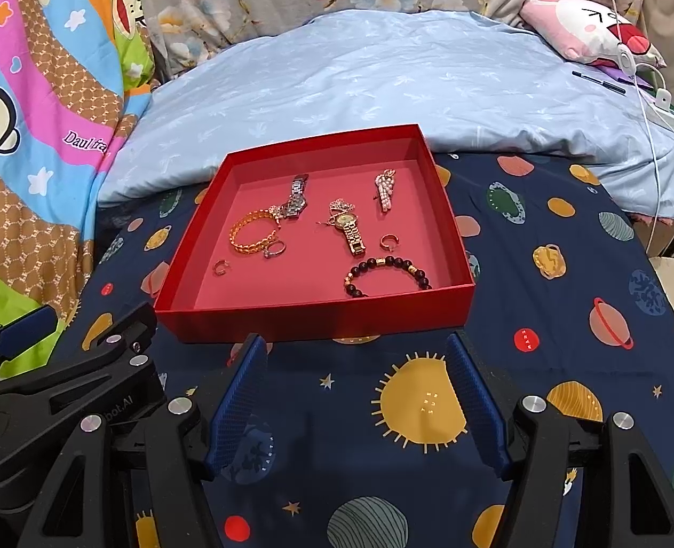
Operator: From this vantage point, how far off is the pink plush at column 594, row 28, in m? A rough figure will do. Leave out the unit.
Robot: 0.47
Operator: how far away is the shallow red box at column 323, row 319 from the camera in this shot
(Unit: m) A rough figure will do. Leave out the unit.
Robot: 0.23
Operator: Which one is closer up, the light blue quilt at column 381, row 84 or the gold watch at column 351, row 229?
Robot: gold watch
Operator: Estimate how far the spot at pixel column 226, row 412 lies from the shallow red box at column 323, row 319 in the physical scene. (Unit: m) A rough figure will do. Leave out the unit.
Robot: 0.15
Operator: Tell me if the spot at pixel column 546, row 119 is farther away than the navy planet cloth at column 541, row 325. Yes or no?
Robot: Yes
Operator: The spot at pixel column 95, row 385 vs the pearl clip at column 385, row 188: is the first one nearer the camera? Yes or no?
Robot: Yes
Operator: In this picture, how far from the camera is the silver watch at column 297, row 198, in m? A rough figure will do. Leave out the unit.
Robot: 0.36
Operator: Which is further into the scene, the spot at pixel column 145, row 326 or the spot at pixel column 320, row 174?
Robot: spot at pixel column 320, row 174
